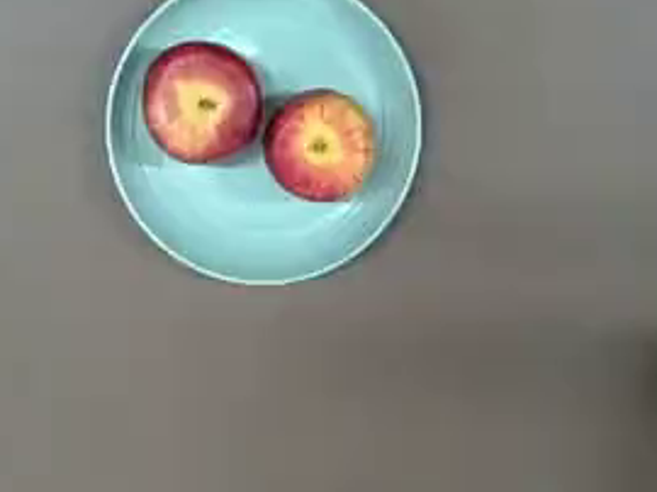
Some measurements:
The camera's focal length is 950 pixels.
please estimate depth for the point at (427, 98)
Give it in cm. Number only.
62.4
Work out how far the point at (427, 98) is from the point at (556, 366). Give it in cm. Number only.
20.4
From this vantage point, how far off is the point at (23, 93)? Give it in cm. Number only.
60.4
How far from the camera would you say the point at (186, 264) is? Give it in cm. Number only.
62.8
